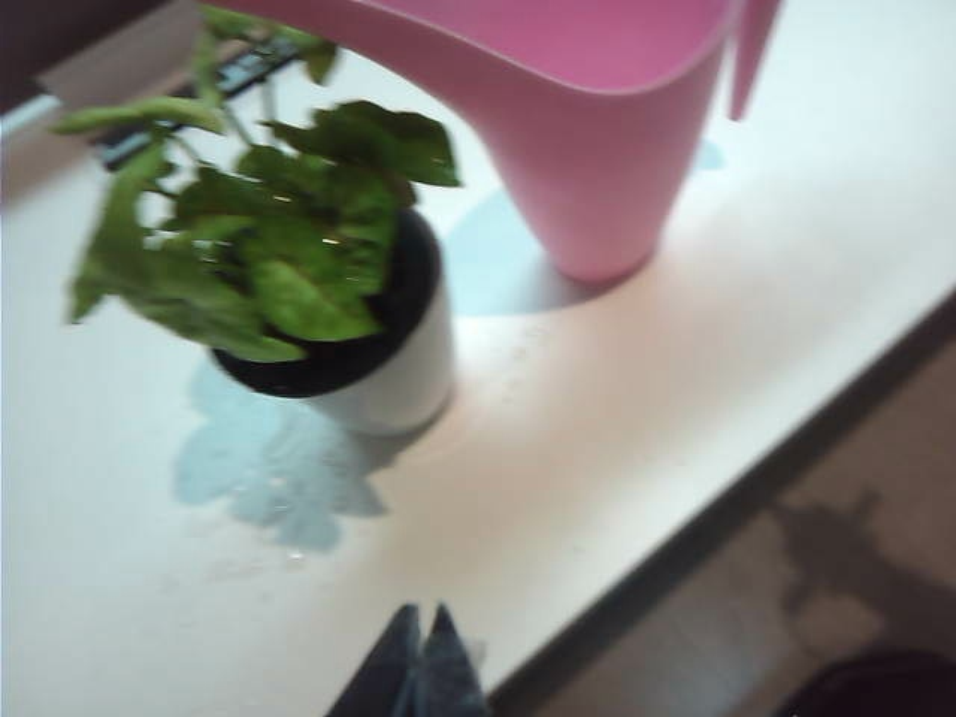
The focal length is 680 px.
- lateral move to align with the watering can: 5 centimeters right
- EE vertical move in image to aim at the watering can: Up
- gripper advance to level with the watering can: 25 centimeters
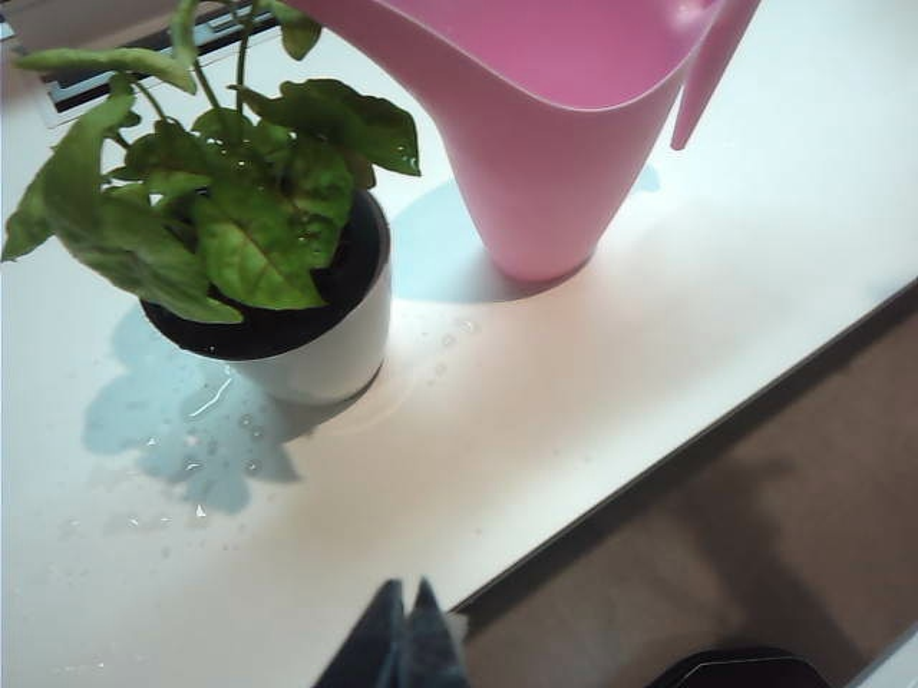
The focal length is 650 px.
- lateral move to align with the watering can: 6 centimeters right
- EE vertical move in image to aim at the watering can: Up
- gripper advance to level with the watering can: 27 centimeters
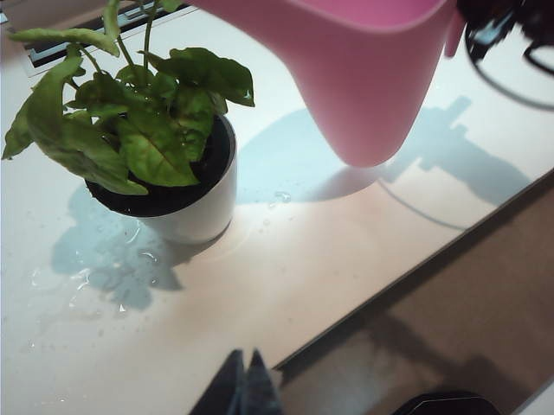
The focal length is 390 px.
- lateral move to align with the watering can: 6 centimeters right
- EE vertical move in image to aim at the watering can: Up
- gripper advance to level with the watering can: 24 centimeters
